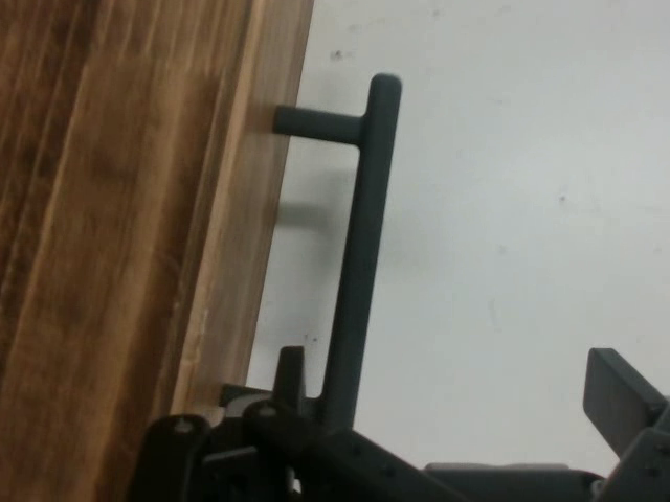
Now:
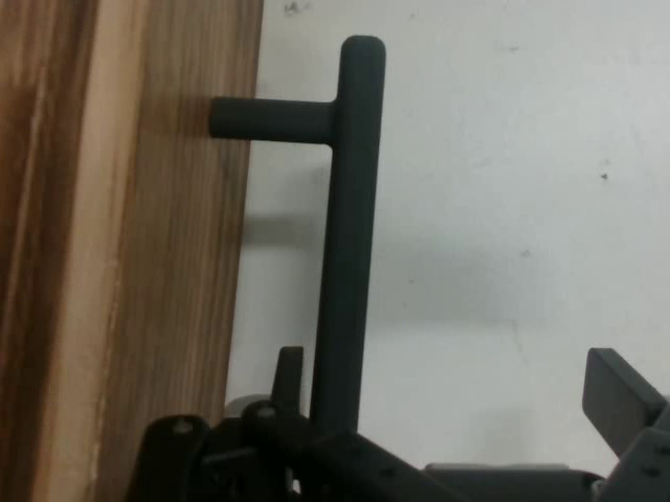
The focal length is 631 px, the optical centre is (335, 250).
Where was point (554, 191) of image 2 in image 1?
[526, 207]
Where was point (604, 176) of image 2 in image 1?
[562, 198]
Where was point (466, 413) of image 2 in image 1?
[451, 366]
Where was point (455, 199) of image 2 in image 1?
[453, 206]
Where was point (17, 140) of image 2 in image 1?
[207, 108]
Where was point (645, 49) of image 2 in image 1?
[598, 110]
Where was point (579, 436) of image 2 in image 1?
[534, 389]
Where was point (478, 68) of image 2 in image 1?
[476, 112]
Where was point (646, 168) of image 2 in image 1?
[594, 196]
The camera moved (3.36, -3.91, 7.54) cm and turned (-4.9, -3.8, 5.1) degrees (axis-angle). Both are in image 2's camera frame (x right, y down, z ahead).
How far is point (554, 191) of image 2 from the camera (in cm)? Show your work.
Same point in image 1: (526, 207)
Lens distortion: small
With the camera's turn undone = (526, 207) rotated by (4.9, 3.8, -5.1) degrees = (568, 131)
Shift in y = 131 - 191 = -60 px
Pixels from centre = 131 - 250 = -119 px
Depth = (focal length · move down - pixels from centre · move ahead) / shift = (631 · (-3.91) - (-119) · 7.54) / (-60) = (-2467.21 - (-897.26)) / (-60) = -1569.95 / (-60) = 26.2 cm
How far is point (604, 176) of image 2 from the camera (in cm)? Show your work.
Same point in image 1: (562, 198)
Lens distortion: small
With the camera's turn undone = (562, 198) rotated by (4.9, 3.8, -5.1) degrees = (605, 118)
Shift in y = 118 - 176 = -58 px
Pixels from centre = 118 - 250 = -132 px
Depth = (focal length · move down - pixels from centre · move ahead) / shift = (631 · (-3.91) - (-132) · 7.54) / (-58) = (-2467.21 - (-995.28)) / (-58) = -1471.93 / (-58) = 25.4 cm
